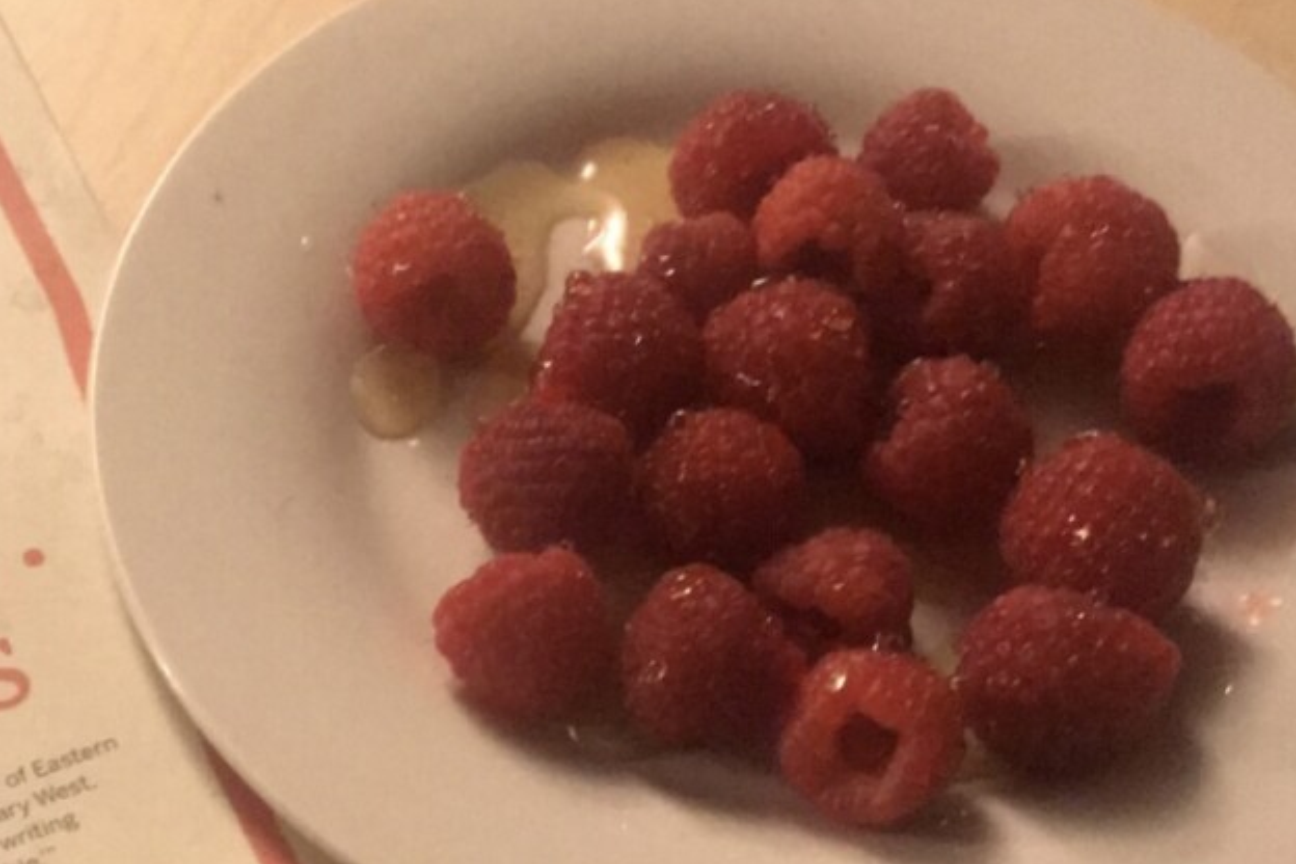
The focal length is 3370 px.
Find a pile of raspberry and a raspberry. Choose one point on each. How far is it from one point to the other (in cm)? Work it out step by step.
Pile of raspberry: pixel (831, 435), depth: about 46.0 cm
Raspberry: pixel (1062, 678), depth: about 42.7 cm
Gap across the image: about 4.0 cm
Depth gap = 46.0 - 42.7 = 3.3 cm
Distance = sqrt(gap across the image^2 + depth gap^2) = sqrt(4.0^2 + 3.3^2) = 5.2 cm
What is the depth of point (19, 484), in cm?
45.7
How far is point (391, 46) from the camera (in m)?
0.49
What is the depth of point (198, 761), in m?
0.43
